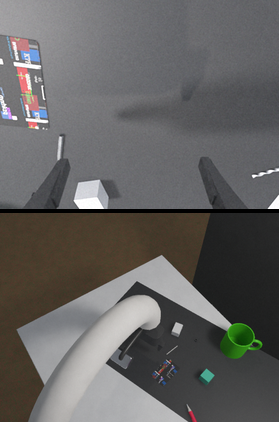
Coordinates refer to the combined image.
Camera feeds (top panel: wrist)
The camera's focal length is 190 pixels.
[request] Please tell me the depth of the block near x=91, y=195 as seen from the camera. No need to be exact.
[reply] Maybe 9 inches.
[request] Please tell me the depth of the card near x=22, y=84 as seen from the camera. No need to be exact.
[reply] Maybe 6 inches.
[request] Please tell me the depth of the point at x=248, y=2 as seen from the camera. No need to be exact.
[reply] Maybe 5 inches.
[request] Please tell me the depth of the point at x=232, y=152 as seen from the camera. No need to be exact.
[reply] Maybe 8 inches.
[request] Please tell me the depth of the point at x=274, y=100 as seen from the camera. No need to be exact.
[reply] Maybe 7 inches.
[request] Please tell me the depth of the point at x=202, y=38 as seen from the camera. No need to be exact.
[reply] Maybe 6 inches.
